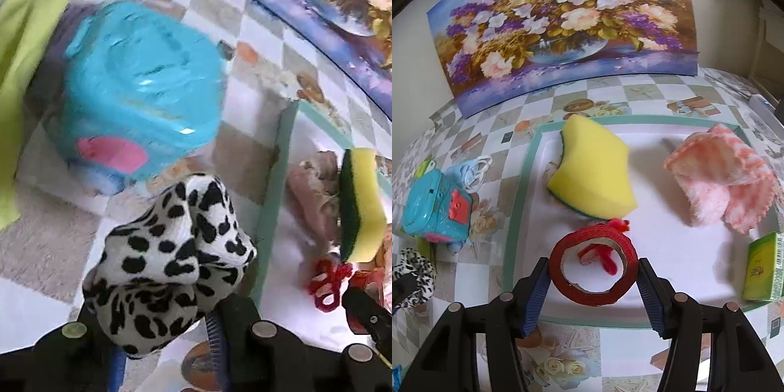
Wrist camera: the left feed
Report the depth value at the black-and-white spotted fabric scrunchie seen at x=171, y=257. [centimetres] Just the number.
7.9
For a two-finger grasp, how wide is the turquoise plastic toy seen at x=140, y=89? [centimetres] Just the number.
8.1
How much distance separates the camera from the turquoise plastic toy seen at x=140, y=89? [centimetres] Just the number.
14.3
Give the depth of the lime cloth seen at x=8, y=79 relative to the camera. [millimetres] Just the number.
163
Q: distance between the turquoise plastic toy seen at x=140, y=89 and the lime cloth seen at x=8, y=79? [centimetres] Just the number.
8.4
